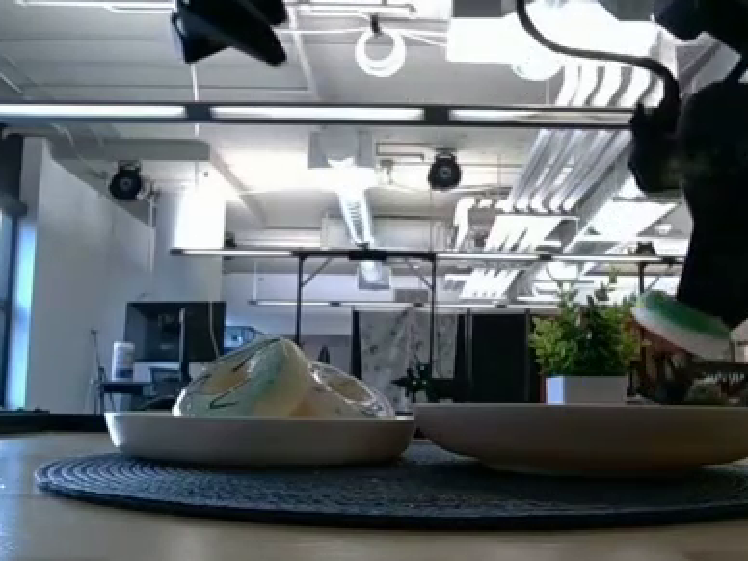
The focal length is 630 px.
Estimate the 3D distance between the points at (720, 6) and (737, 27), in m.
0.015
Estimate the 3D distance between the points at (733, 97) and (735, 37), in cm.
9.1
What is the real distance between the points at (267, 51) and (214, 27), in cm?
4.1
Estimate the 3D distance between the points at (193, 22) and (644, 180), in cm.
31.2
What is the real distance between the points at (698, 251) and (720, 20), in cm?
12.5
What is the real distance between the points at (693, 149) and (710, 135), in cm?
3.0
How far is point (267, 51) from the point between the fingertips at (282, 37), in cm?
1.9
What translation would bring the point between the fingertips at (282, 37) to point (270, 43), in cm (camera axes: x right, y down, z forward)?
-1.0, -0.4, 1.6
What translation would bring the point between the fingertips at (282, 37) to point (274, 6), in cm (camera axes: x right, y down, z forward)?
0.0, -0.8, -2.1
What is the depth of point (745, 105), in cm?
27.3
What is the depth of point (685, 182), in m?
0.317
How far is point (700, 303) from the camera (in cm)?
32.3
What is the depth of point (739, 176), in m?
0.303
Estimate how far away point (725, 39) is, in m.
0.344
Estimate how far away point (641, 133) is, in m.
0.367
